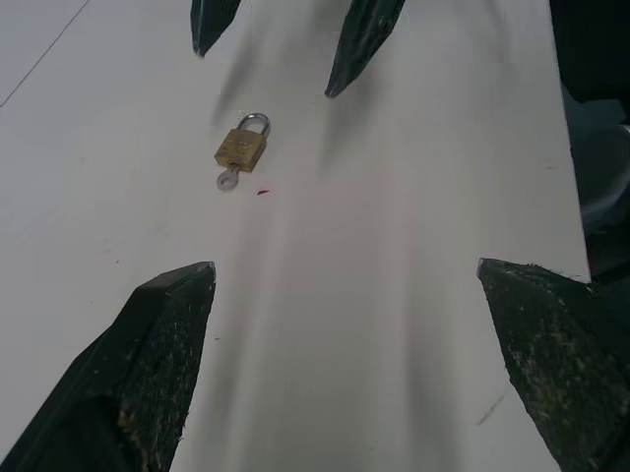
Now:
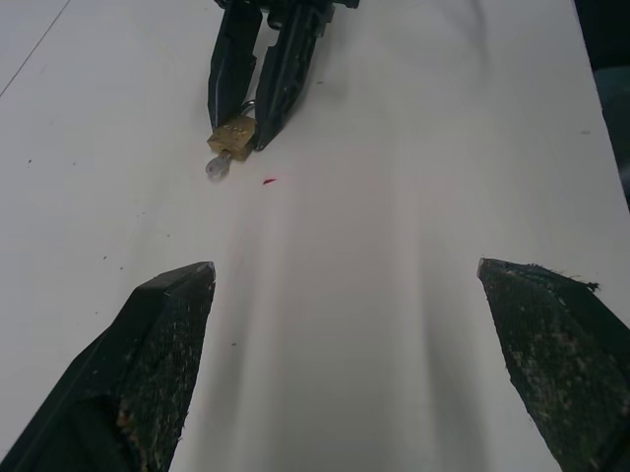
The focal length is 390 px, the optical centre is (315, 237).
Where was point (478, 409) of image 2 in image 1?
[450, 408]
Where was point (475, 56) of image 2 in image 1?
[460, 90]
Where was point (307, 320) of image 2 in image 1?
[300, 323]
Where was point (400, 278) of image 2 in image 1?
[385, 289]
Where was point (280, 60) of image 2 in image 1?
moved
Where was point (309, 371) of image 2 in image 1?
[300, 370]
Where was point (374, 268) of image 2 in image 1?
[362, 279]
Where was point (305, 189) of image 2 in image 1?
[301, 202]
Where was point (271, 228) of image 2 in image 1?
[268, 237]
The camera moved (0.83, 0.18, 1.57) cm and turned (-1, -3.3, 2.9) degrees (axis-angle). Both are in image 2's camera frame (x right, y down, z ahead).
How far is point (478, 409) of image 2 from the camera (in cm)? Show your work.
In image 1: (450, 408)
Lens distortion: small
Corrected for the turn = (450, 408) rotated by (1, 3.3, -2.9) degrees = (483, 396)
Disparity in y = 396 − 409 = -13 px
Pixels from centre = 396 − 237 = 159 px
Depth = (focal length × move down − pixels from centre × move ahead) ÷ disparity = (390 × 0.18 − 159 × 1.57) ÷ (-13) = (70.2 − 249.63) ÷ (-13) = -179.43 ÷ (-13) = 13.8 cm
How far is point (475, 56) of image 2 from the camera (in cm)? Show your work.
In image 1: (460, 90)
Lens distortion: small
Corrected for the turn = (460, 90) rotated by (1, 3.3, -2.9) degrees = (479, 71)
Disparity in y = 71 − 56 = 15 px
Pixels from centre = 71 − 237 = -166 px
Depth = (focal length × move down − pixels from centre × move ahead) ÷ disparity = (390 × 0.18 − (-166) × 1.57) ÷ 15 = (70.2 − (-260.62)) ÷ 15 = 330.82 ÷ 15 = 22.1 cm
